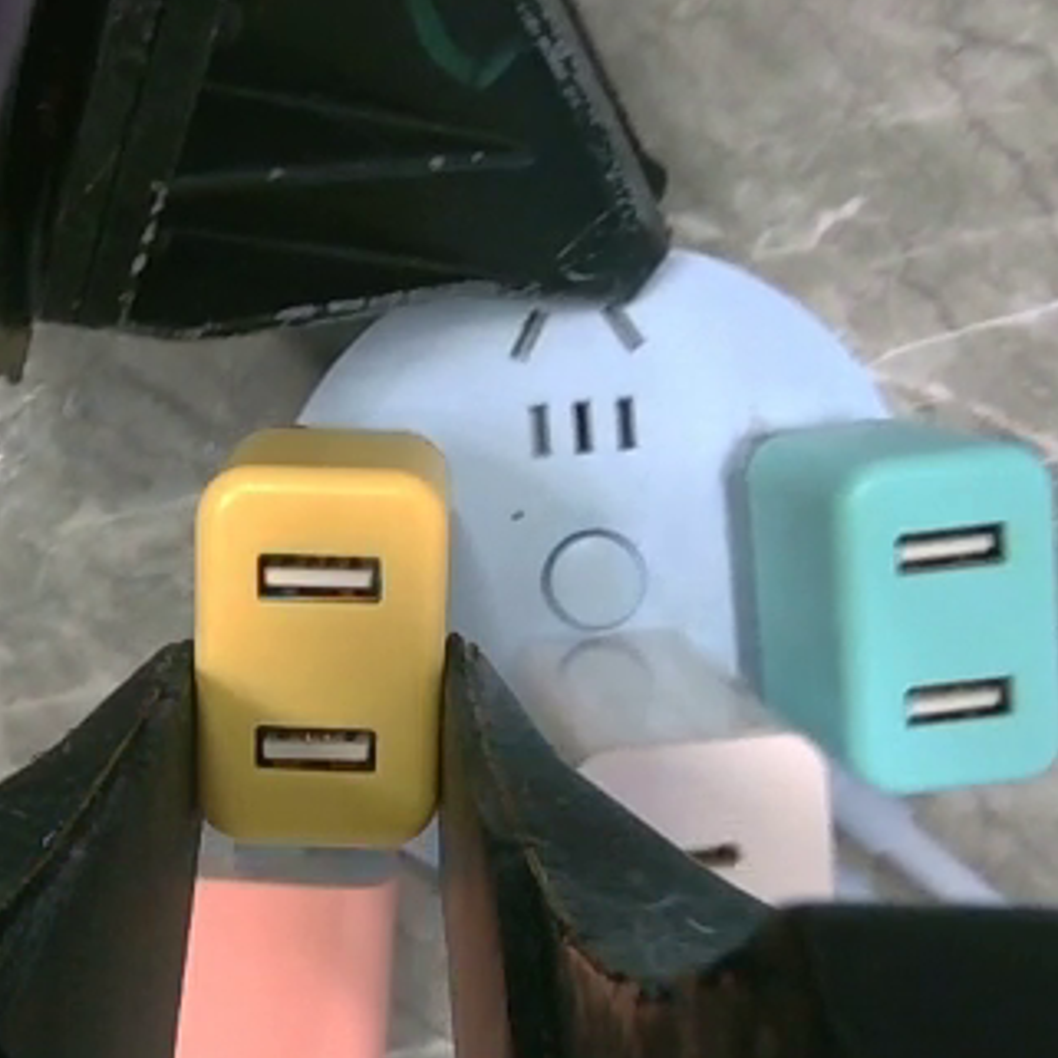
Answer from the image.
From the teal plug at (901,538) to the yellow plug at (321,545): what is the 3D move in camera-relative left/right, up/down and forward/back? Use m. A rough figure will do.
Left: 0.07 m, then down: 0.00 m, then back: 0.02 m
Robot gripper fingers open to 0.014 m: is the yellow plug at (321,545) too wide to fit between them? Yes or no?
Yes
